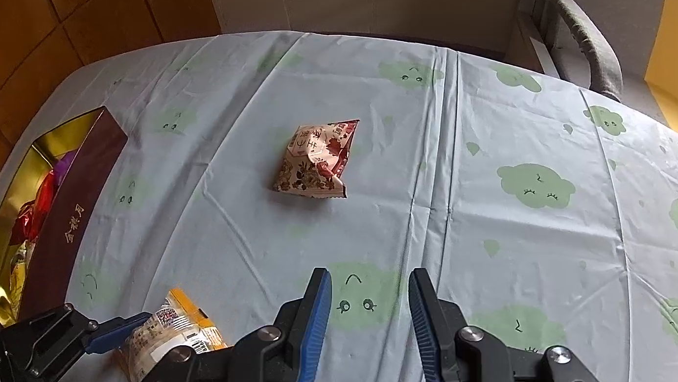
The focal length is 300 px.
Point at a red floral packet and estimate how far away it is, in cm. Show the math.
Position in the image: (317, 151)
Edge pixels: (286, 150), (347, 160)
Size in pixels = sqrt((347 - 286)^2 + (160 - 150)^2) = 62 px
Physical size ≈ 4.5 cm
Distance from the camera = focal length * physical size / size in pixels = 300 * 4.5 / 62 = 21.8 cm
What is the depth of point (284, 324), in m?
0.084
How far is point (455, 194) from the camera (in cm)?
21.3
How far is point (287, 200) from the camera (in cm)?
21.3
